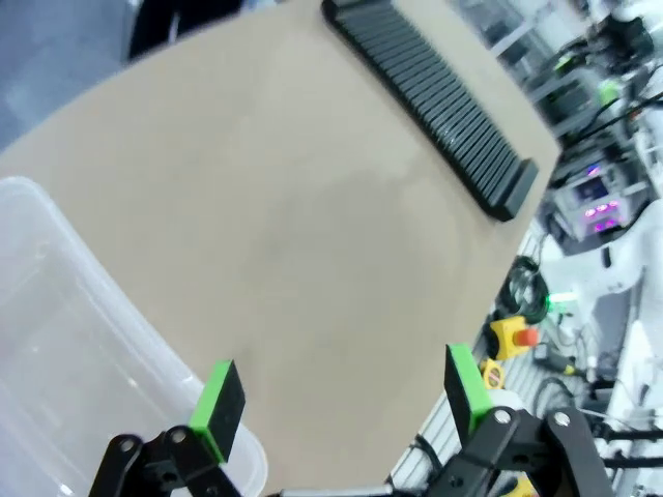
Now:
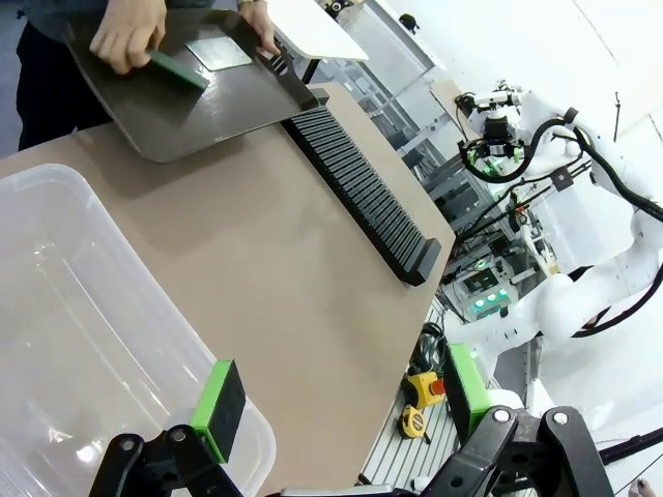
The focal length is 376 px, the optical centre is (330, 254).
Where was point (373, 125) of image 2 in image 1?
[461, 22]
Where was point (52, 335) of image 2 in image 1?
[57, 338]
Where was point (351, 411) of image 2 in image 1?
[401, 387]
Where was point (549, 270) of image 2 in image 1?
[661, 187]
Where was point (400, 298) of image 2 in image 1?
[483, 240]
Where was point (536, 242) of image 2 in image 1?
[648, 154]
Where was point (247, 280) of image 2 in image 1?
[277, 241]
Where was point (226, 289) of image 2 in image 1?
[249, 256]
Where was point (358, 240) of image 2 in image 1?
[433, 169]
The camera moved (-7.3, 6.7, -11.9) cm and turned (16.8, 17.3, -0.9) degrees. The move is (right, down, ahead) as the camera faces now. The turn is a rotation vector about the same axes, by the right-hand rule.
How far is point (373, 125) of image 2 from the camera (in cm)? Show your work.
Match in image 1: (461, 22)
Lens distortion: too large to triangulate
Depth ~ 105.5 cm
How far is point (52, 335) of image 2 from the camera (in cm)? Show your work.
Match in image 1: (57, 338)
Lens distortion: too large to triangulate
Depth ~ 28.5 cm
